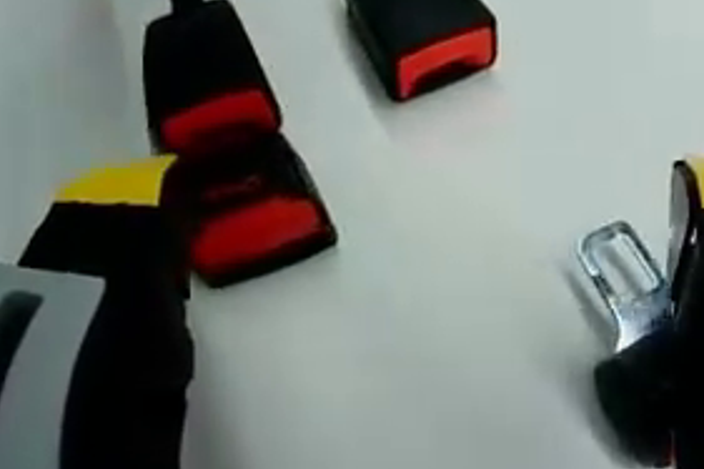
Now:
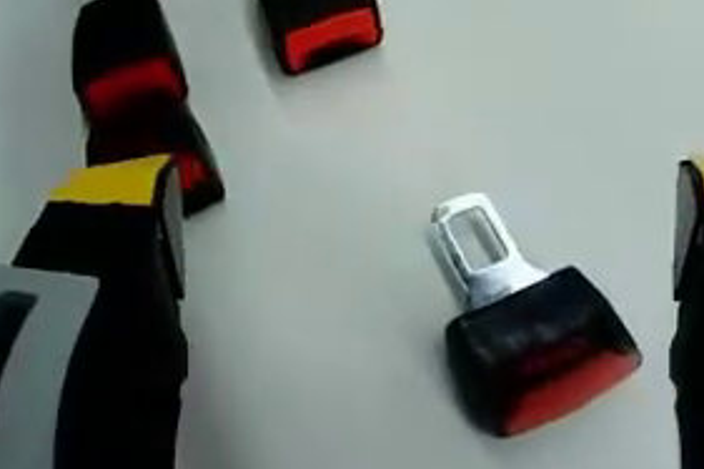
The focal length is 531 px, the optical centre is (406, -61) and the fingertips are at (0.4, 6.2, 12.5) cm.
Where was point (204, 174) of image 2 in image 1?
[317, 216]
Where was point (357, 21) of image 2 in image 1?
[474, 42]
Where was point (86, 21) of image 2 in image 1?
[154, 41]
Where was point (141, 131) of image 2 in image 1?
[241, 170]
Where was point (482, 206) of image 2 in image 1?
[624, 236]
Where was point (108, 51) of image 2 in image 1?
[187, 78]
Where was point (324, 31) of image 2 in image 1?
[439, 53]
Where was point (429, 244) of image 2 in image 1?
[567, 276]
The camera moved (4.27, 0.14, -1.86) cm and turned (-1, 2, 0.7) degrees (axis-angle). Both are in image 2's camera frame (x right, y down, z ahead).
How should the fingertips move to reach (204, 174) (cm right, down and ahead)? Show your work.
In image 1: (317, 216)
Lens distortion: too large to triangulate
Depth ≈ 17.4 cm
Right of the camera ≈ -7.5 cm
Down from the camera ≈ 8.8 cm
Offset = (right, down, depth) - fingertips = (-7.5, 8.8, 17.4) - (0.4, 6.2, 12.5) = (-7.9, 2.6, 4.9) cm
Between the fingers? no
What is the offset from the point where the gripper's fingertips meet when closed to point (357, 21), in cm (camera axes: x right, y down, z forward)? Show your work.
In image 1: (474, 42)
Lens distortion: small
Corrected for the turn = (474, 42) rotated by (1, -2, -0.7) degrees = (456, 31)
Parallax in x = 456 - 357 = 99 px
Pixels from centre = 456 - 406 = 50 px
Depth = (focal length · move right - pixels from centre · move ahead) / parallax = (531 · 4.27 - 50 · (-1.86)) / 99 = (2267.37 - (-93)) / 99 = 2360.37 / 99 = 23.8 cm
Right of the camera = (x - centre x) · depth / focal length = (357 - 406) · 23.8 / 531 = -2.2 cm
Down from the camera = (y - centre y) · depth / focal length = (21 - (-61)) · 23.8 / 531 = 3.7 cm
Offset = (right, down, depth) - fingertips = (-2.2, 3.7, 23.8) - (0.4, 6.2, 12.5) = (-2.6, -2.5, 11.3) cm
Between the fingers? no
